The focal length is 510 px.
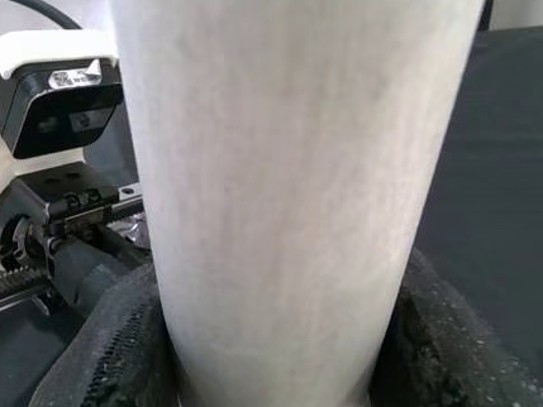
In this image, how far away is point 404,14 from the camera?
0.048 meters

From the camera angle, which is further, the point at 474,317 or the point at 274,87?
the point at 474,317

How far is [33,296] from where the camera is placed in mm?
232

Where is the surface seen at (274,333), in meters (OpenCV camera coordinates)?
(0.000, 0.015, 0.060)

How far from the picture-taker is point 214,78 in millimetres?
50

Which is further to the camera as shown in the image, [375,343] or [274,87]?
[375,343]

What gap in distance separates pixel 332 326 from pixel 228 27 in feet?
0.117

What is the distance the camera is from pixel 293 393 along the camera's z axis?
0.068 metres

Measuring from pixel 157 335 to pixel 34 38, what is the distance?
15.7 cm

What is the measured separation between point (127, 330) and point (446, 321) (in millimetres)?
42

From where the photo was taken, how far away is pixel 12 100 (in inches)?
7.23

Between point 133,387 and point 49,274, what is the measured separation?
0.166m

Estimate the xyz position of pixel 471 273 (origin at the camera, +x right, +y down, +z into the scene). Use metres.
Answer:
(0.105, 0.038, 0.281)

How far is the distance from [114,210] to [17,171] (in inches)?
1.80

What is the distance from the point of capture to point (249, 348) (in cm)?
6.2

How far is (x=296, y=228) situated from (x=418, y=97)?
0.018 meters

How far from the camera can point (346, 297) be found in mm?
60

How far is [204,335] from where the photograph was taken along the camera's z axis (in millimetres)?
64

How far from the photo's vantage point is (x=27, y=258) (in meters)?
0.223

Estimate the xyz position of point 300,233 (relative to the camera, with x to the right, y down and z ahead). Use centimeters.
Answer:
(0.3, 0.3, 5.4)
